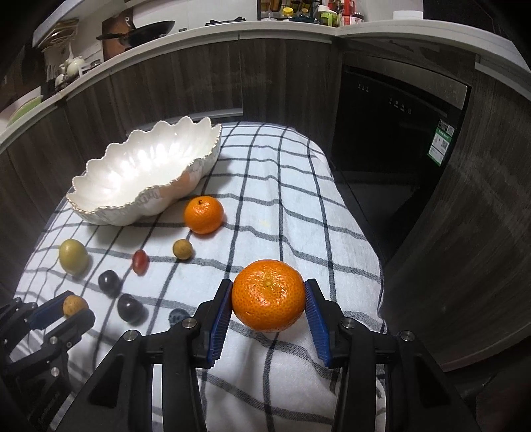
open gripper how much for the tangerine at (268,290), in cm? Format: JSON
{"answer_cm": 3.9}
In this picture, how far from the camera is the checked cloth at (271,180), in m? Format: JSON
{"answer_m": 0.279}
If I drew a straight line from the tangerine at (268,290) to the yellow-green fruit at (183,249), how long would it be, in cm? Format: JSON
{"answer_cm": 13.1}
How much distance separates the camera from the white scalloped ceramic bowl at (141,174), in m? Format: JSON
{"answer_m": 0.326}
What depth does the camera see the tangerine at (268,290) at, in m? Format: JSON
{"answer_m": 0.101}
